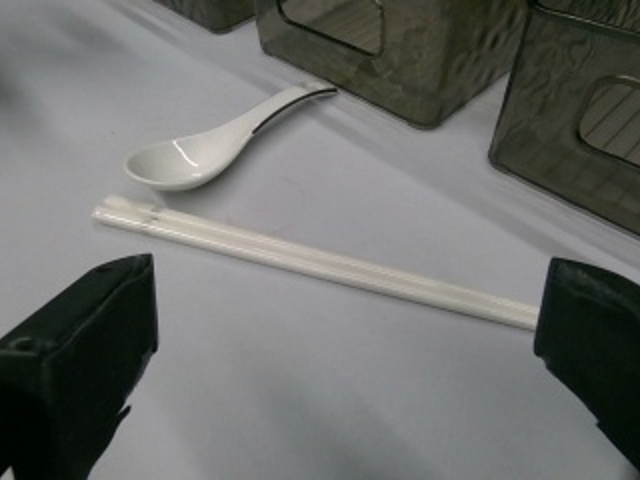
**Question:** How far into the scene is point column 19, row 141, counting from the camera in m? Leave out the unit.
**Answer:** 0.265

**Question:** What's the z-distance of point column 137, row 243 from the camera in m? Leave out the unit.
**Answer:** 0.205

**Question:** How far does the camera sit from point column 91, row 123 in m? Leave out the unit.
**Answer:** 0.271

